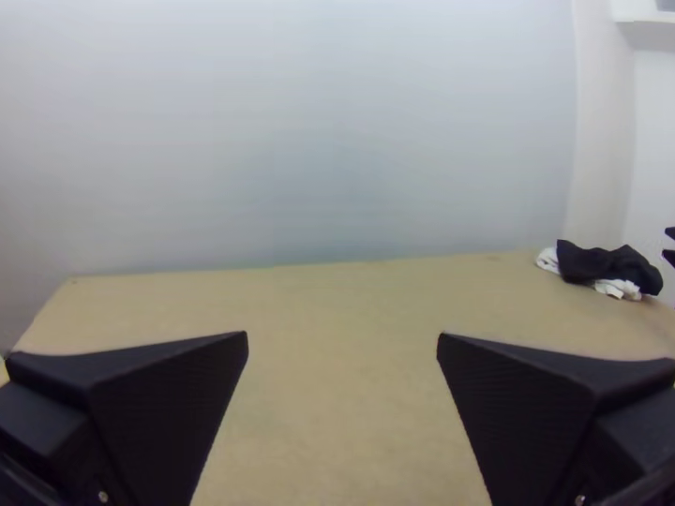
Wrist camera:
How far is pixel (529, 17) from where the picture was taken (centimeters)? 67.1 cm
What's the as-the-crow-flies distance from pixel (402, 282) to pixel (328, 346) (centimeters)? 20.4 cm
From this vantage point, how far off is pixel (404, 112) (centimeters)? 63.0 cm
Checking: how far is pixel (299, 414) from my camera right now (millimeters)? 219 mm
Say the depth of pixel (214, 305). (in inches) 14.2 in
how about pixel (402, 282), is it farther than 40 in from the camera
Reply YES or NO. NO
